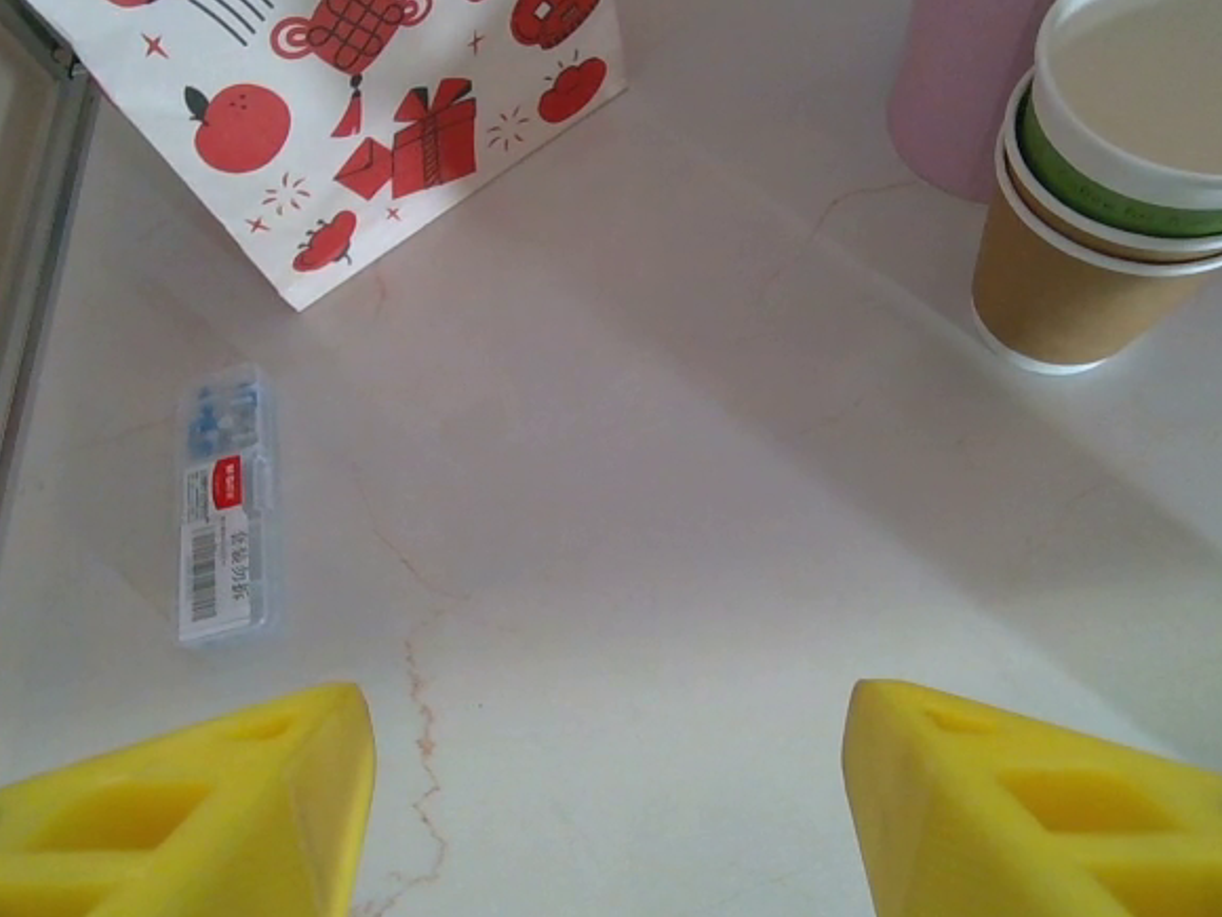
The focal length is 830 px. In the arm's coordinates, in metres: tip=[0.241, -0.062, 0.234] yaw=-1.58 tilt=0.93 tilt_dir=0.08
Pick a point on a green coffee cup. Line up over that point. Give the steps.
Green coffee cup: pixel (1067, 184)
Spot straight below the gripper: (687, 806)
Error right in the image ≈ 0.126 m
Error up in the image ≈ 0.159 m
Image right, in the arm's axes = (cos(yaw), sin(yaw)) = (cos(-1.58), sin(-1.58)) = (-0.009, -1.000)
Image up, in the arm's axes = (-sin(yaw), cos(yaw)) = (1.000, -0.009)
Move = error right · image right + error up · image up = 0.126 · (-0.009, -1.000) + 0.159 · (1.000, -0.009) = (0.158, -0.127) m
New position = tip + move = (0.241, -0.062) + (0.158, -0.127) = (0.399, -0.189) m
Distance to move = √(0.158² + (-0.127)²) = 0.203 m
Lined up before the move (within 0.02 m)? 0.203 ≥ 0.02, so no
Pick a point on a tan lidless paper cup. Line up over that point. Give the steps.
Tan lidless paper cup: pixel (1058, 302)
Spot straight below the gripper: (687, 806)
Error right in the image ≈ 0.139 m
Error up in the image ≈ 0.152 m
Image right, in the arm's axes = (cos(yaw), sin(yaw)) = (cos(-1.58), sin(-1.58)) = (-0.009, -1.000)
Image up, in the arm's axes = (-sin(yaw), cos(yaw)) = (1.000, -0.009)
Move = error right · image right + error up · image up = 0.139 · (-0.009, -1.000) + 0.152 · (1.000, -0.009) = (0.151, -0.140) m
New position = tip + move = (0.241, -0.062) + (0.151, -0.140) = (0.392, -0.202) m
Distance to move = √(0.151² + (-0.140)²) = 0.206 m
Lined up before the move (within 0.02 m)? 0.206 ≥ 0.02, so no
